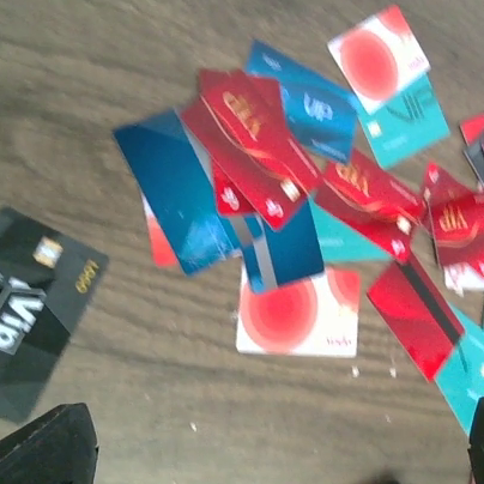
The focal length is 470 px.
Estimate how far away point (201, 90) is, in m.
0.268
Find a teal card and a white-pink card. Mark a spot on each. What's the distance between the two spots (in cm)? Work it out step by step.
Teal card: pixel (410, 122), depth ~ 35.2 cm
White-pink card: pixel (308, 316), depth ~ 29.0 cm
Gap in the image plane ~ 16.0 cm
Depth gap = 35.2 - 29.0 = 6.2 cm
Straight-line distance = sqrt(gap in the image plane**2 + depth gap**2) = sqrt(16.0**2 + 6.2**2) = 17.2 cm
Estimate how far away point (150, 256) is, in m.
0.245
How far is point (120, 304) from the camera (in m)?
0.235
